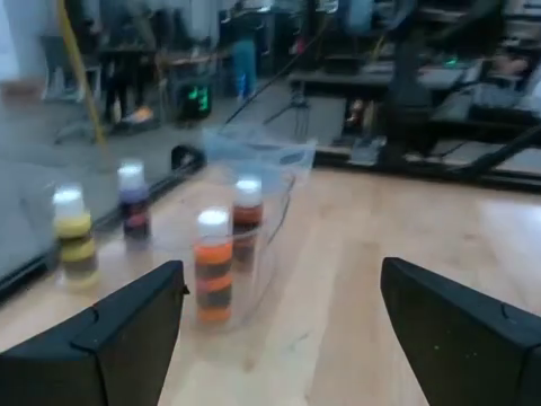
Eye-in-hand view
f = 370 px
Query: How far does the camera sit from the spot at pixel (304, 43)?
Result: 115.3 cm
Query: depth from camera for the spot at pixel (287, 340)
Result: 32.7 cm
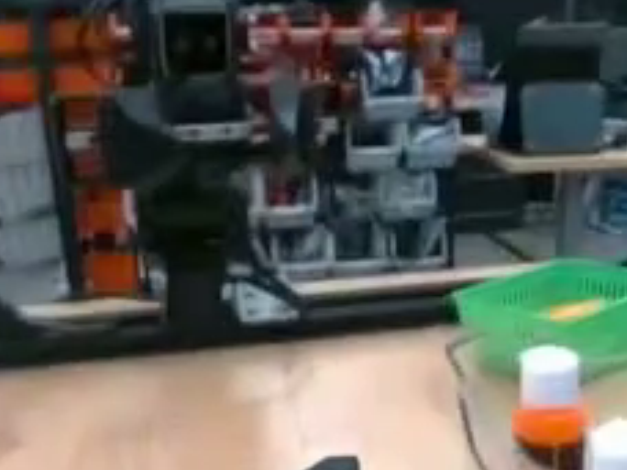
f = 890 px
Query: How far does the camera sit from the spot at pixel (479, 292)?
Result: 68.5 cm
Query: depth from camera for the spot at pixel (125, 317)
Result: 80.4 cm
